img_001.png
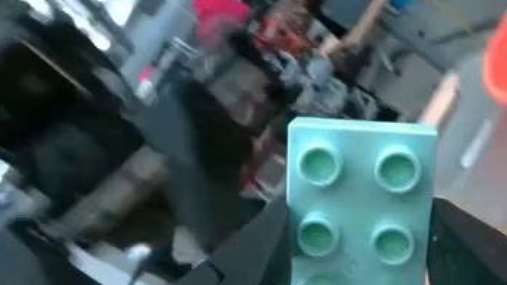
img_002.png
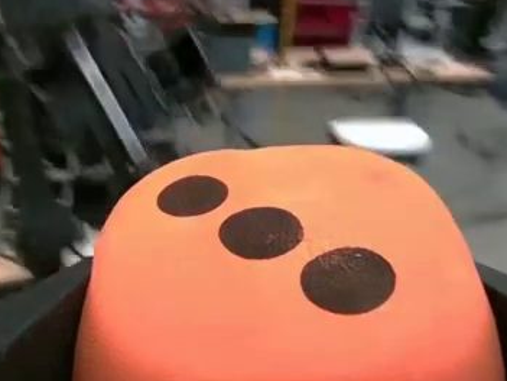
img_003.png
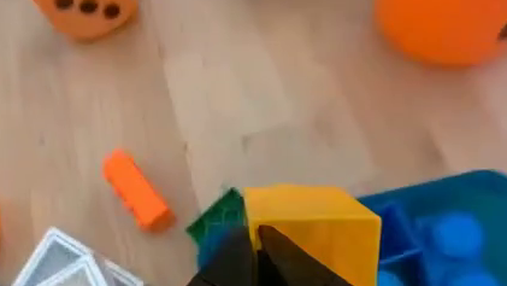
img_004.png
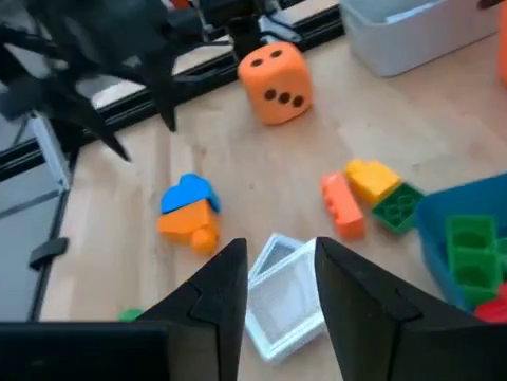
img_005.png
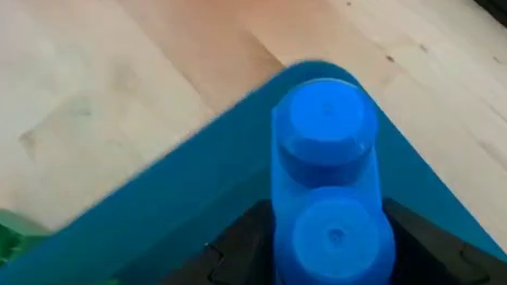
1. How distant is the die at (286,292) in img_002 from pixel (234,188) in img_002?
I get 28 millimeters.
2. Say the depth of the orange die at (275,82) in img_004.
Around 431 millimeters.
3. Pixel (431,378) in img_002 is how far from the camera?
That's 66 millimeters.
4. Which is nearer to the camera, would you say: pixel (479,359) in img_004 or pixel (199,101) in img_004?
Pixel (479,359) in img_004 sits closer.
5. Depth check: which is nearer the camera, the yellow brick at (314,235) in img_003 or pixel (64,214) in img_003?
The yellow brick at (314,235) in img_003 is the nearer one.
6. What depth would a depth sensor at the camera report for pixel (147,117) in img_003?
Estimated at 334 millimeters.
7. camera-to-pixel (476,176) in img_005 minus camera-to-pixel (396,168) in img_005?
Pixel (476,176) in img_005 is 49 millimeters farther back.
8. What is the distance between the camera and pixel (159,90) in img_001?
197 millimeters.
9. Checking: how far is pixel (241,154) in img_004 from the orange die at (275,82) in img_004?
I'd say 104 millimeters.
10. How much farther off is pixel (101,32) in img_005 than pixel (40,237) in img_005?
Close to 43 millimeters.
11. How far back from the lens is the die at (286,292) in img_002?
Approximately 76 millimeters.
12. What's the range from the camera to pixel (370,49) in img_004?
Maybe 455 millimeters.
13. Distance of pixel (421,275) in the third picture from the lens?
Maybe 226 millimeters.
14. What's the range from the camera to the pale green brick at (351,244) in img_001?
The depth is 104 millimeters.
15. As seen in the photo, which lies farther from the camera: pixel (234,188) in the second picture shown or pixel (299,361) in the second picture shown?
Pixel (234,188) in the second picture shown is deeper.
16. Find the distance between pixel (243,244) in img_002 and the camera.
I'd estimate 84 millimeters.
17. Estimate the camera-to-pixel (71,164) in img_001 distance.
Depth: 219 millimeters.
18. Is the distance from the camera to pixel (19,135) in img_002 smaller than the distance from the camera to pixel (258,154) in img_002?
Nope.
